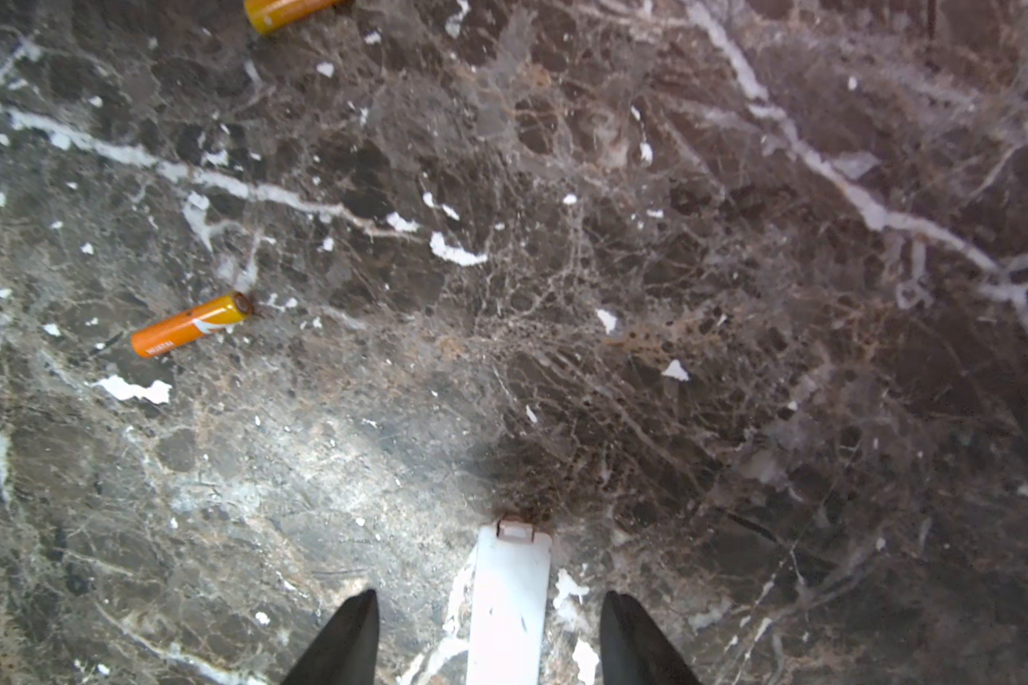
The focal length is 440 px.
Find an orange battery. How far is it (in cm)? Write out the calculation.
Pixel: (212, 317)
Edges: (134, 348), (249, 301)
Span in pixels = √((249 - 134)² + (348 - 301)²) = 124 px
True span ≈ 4.5 cm
Distance from the camera = focal length · true span / span in pixels = 440 · 4.5 / 124 = 16.0 cm
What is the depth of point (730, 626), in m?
0.15
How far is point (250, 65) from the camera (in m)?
0.16
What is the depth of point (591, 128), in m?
0.15
